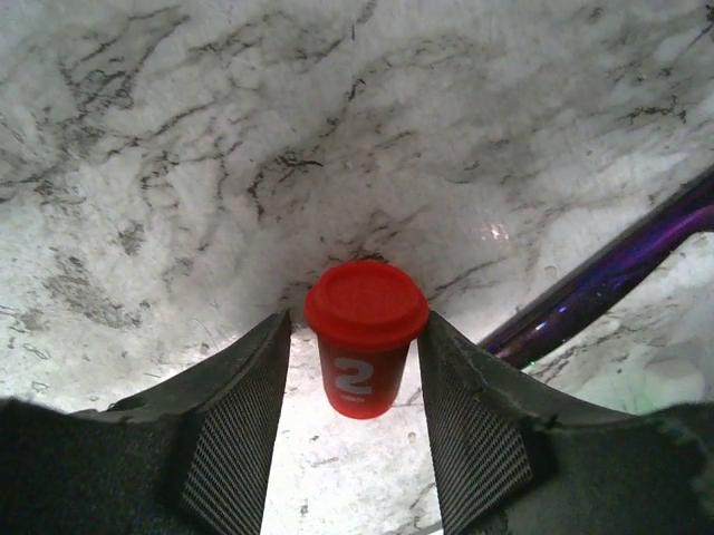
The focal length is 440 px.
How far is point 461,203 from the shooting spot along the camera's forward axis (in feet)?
0.464

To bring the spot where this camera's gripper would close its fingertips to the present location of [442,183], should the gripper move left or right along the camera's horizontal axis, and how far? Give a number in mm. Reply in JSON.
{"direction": "right", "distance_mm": 32}

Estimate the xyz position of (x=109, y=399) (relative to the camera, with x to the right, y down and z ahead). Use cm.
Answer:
(-9.1, 4.7, 15.9)

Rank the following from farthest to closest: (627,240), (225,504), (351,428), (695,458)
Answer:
(351,428), (627,240), (225,504), (695,458)

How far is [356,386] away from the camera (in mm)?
129

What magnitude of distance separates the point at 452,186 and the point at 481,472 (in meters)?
0.089

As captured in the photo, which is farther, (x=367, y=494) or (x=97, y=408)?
(x=367, y=494)

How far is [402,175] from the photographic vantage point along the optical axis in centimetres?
13.7

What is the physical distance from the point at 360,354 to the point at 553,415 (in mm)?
62

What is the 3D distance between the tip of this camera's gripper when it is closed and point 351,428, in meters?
0.049

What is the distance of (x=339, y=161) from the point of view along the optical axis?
13.4 centimetres

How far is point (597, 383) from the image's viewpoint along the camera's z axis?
17.2cm

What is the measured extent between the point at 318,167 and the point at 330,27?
39 mm

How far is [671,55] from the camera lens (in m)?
0.128

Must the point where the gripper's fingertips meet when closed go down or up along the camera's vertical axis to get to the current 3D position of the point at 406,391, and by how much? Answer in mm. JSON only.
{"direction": "down", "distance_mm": 28}

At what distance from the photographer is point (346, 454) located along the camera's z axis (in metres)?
0.175

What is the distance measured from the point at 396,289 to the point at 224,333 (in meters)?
0.064

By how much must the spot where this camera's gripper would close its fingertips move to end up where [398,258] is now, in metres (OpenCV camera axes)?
(0.019, -0.022, -0.002)

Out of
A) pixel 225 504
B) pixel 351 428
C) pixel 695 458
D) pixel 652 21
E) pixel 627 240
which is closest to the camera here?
pixel 695 458

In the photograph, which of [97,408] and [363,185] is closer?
[363,185]

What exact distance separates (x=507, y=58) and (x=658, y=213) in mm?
75

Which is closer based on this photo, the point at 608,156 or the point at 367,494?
the point at 608,156

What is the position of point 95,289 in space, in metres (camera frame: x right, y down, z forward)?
(-0.087, 0.006, 0.143)

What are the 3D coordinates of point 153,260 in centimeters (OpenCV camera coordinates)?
(-6.7, -0.3, 14.1)

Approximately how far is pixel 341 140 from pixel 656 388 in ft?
0.519

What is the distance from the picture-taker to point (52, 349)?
0.150 meters

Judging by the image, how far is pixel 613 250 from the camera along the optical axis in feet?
0.493
